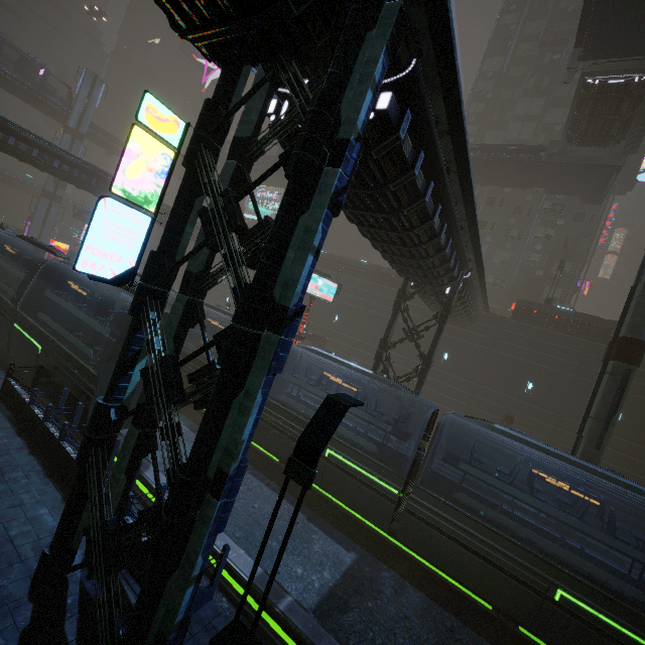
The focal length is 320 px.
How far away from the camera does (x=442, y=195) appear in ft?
32.5

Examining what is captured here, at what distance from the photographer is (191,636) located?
6.19 metres

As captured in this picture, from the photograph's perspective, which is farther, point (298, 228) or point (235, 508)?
point (235, 508)

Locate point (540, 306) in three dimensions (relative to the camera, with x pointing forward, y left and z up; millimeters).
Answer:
(26609, -18003, 1289)

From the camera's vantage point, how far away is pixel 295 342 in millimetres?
22219

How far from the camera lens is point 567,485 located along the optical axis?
32.6ft

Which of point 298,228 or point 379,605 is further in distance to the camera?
point 379,605

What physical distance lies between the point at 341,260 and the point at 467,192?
84.9 ft

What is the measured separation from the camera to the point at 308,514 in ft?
43.2

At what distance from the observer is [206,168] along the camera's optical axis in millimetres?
5918

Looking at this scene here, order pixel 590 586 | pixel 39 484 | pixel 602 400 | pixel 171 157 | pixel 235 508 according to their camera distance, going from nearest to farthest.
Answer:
pixel 171 157 < pixel 39 484 < pixel 590 586 < pixel 235 508 < pixel 602 400

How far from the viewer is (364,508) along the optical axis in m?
12.7

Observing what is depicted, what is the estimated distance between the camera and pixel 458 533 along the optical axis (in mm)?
10930

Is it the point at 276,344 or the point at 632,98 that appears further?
the point at 632,98

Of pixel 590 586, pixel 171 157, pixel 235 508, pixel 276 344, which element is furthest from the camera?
pixel 235 508

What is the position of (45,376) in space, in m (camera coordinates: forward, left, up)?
(12.71, 10.90, -2.13)

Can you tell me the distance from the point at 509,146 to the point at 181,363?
35.5 metres

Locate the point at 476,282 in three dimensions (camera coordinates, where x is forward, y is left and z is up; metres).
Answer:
(20.44, -9.74, 2.52)

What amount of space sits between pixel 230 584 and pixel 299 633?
2281 millimetres

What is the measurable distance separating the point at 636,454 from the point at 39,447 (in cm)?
3263

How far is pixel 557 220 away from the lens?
34812 mm

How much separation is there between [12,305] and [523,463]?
33.7 meters

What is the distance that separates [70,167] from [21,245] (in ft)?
31.2
